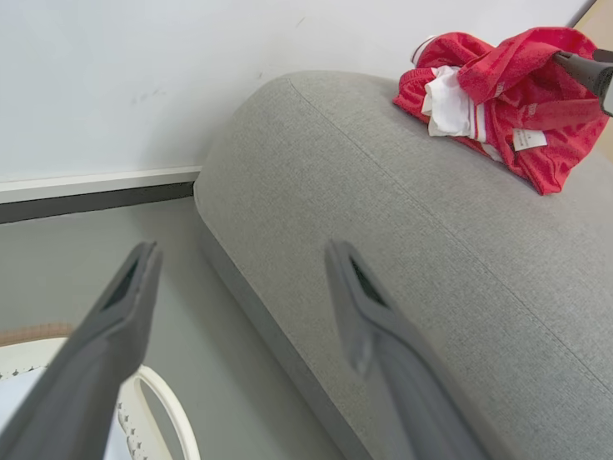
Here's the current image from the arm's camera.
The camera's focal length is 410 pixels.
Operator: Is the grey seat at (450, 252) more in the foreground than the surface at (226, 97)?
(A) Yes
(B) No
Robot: A
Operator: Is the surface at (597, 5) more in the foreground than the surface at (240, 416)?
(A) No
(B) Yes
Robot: A
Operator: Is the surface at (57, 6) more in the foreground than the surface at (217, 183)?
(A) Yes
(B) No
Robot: A
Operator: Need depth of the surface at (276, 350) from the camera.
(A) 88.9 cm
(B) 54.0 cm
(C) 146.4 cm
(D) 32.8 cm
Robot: B
